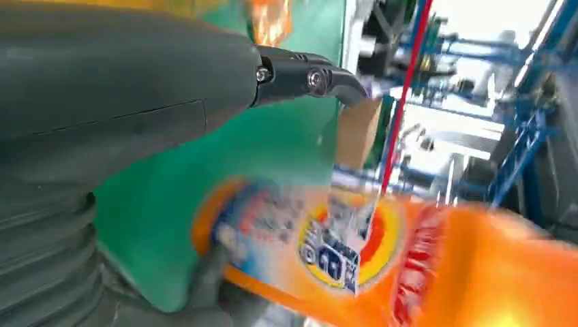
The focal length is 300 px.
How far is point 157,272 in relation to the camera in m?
0.419

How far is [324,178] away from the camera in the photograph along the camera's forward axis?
111.1 centimetres
